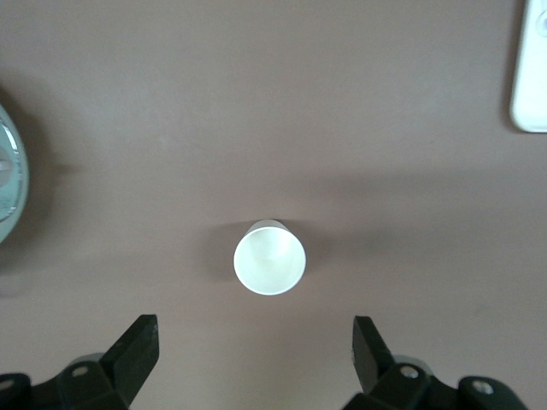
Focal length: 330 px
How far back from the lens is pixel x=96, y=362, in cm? 11.1 centimetres.
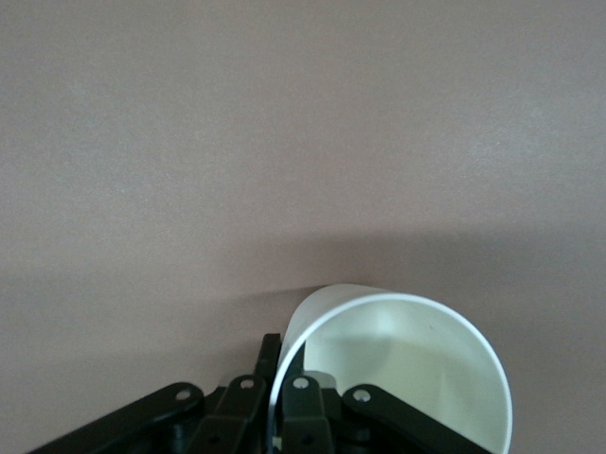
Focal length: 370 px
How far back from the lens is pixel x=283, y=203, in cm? 18.7 centimetres.
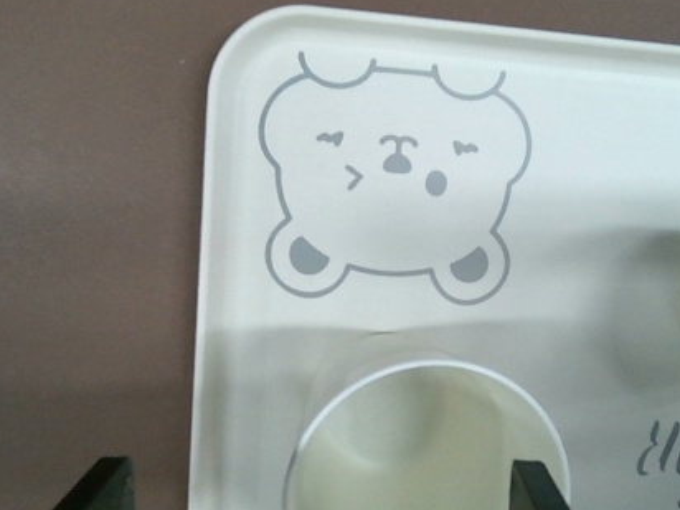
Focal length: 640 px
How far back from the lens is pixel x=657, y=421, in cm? 25.9 centimetres.
